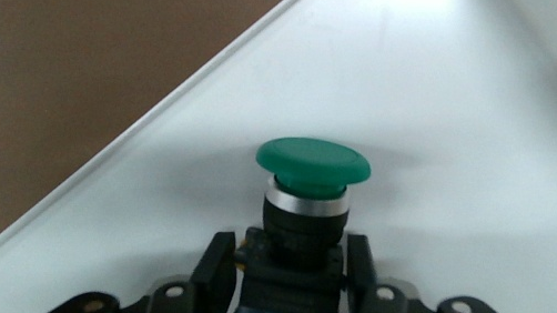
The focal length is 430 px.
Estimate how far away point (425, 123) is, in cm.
19.5
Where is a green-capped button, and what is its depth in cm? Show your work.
Pixel: (312, 168)
Opposite edges: (258, 161), (368, 177)
Apparent span = sqrt((368 - 258)^2 + (177 - 161)^2) = 111 px
True span ≈ 3.9 cm
Distance = focal length * true span / apparent span = 430 * 3.9 / 111 = 15.1 cm
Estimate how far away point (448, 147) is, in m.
0.195
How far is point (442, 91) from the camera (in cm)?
19.4
